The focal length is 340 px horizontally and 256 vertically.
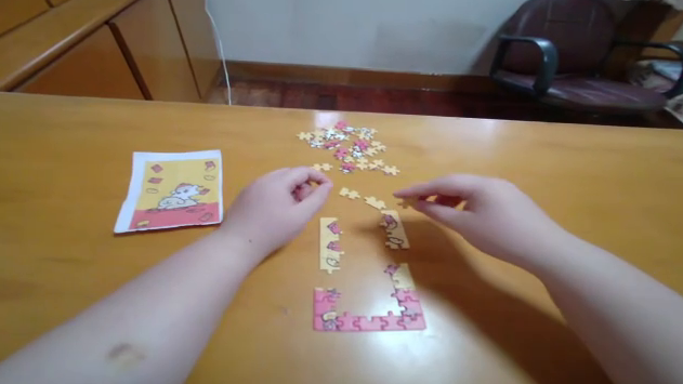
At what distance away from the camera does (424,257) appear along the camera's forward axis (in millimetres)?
386

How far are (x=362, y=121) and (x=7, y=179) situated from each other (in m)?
0.475

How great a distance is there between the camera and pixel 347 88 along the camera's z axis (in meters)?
1.781

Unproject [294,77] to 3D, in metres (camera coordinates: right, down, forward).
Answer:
(-0.255, -0.831, 1.732)

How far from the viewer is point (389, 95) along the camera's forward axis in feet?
6.077

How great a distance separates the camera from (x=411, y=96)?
72.00 inches

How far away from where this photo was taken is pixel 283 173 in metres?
0.314

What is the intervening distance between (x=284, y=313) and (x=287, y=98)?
5.408 feet

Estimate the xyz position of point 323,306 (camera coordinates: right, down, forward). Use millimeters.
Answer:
(-19, 138, 333)

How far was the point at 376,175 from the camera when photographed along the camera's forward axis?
45.2 cm

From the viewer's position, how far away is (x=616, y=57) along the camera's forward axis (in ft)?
5.148

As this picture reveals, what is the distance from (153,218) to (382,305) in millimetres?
262

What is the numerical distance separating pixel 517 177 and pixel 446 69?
162.5 centimetres

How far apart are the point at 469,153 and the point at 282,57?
1.514m

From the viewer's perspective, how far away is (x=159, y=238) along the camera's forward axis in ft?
1.149

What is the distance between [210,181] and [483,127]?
0.439 metres

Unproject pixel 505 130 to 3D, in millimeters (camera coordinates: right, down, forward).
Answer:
(263, -135, 554)

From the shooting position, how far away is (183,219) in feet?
1.193
